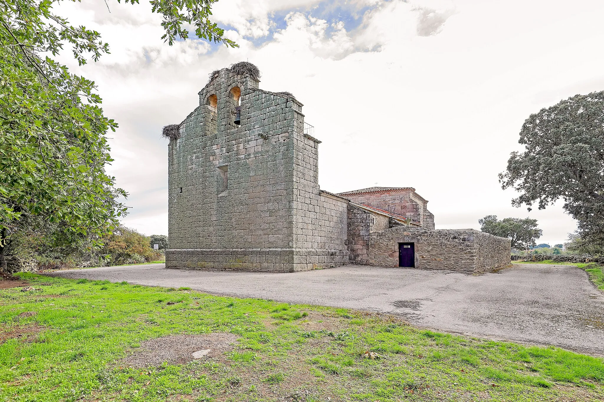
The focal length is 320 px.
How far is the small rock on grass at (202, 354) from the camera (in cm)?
346.9
